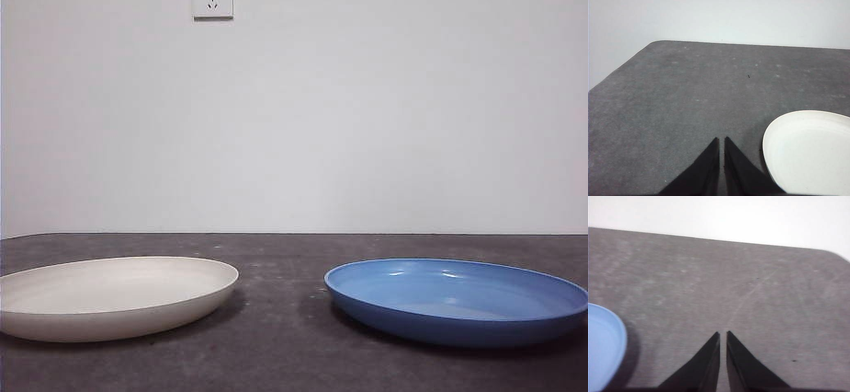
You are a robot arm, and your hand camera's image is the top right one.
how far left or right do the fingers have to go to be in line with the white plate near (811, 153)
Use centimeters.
Roughly 12.8 cm right.
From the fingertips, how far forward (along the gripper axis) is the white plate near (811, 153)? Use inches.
4.8 in in the pointing direction.
